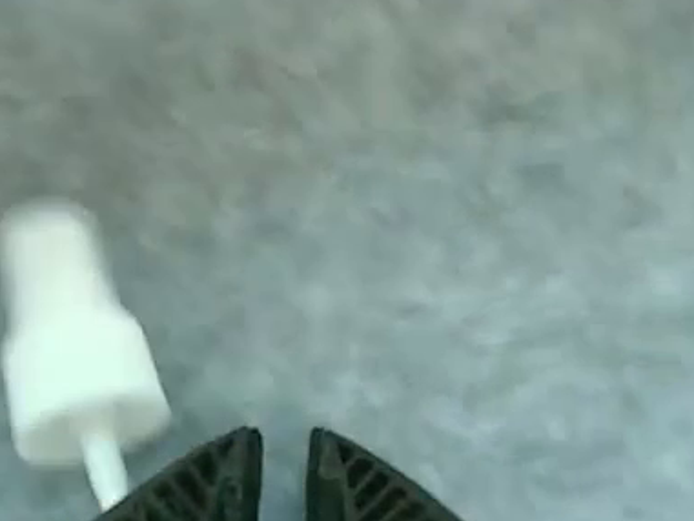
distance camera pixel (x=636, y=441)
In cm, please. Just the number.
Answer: 12
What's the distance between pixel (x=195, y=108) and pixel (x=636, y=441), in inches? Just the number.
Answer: 4
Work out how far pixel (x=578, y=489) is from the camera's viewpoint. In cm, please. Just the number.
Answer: 12
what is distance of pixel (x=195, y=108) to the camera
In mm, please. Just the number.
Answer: 157
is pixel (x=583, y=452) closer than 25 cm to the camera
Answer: yes
